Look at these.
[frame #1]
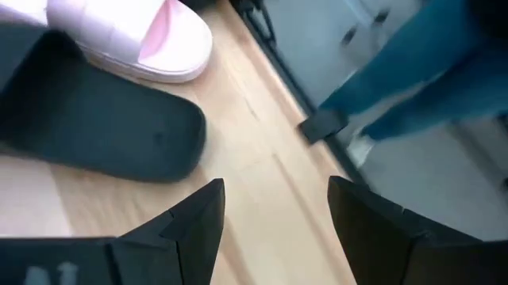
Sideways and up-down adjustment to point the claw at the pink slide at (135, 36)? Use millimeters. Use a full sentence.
Before approaching the pink slide at (135, 36), the arm must first move 109 millimeters to the left and 68 millimeters up.
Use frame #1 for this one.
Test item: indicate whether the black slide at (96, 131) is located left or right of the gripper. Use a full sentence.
For alignment with the black slide at (96, 131), the direction of travel is left.
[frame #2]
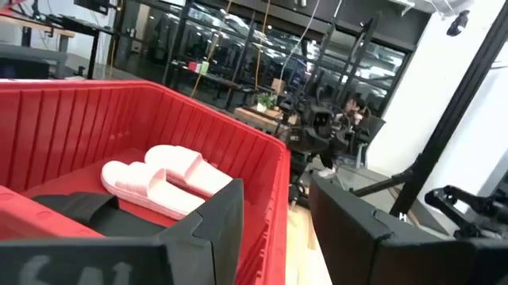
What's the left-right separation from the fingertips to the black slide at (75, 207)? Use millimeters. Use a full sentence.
With respect to the gripper tips, the lateral displacement of the black slide at (75, 207) is 295 millimeters to the left.
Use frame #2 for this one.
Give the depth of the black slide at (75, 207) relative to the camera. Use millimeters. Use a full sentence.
The black slide at (75, 207) sits 401 millimeters from the camera.
